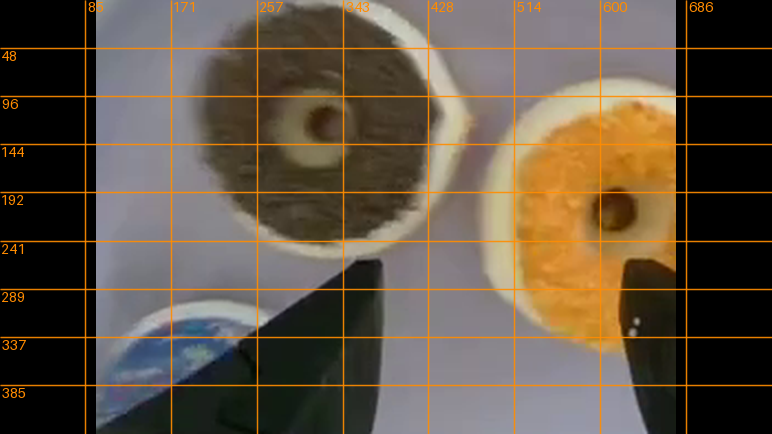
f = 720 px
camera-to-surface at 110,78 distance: 5.2 inches
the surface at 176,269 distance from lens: 6.0 inches
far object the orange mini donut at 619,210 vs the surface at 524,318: the surface at 524,318
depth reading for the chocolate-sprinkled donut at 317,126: 5.0 inches
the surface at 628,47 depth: 5.1 inches
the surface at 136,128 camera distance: 5.5 inches
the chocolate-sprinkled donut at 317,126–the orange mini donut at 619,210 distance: 2.2 inches
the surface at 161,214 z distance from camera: 5.9 inches
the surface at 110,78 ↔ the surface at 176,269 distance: 1.7 inches
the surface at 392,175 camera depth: 5.0 inches
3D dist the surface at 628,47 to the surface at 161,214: 3.9 inches
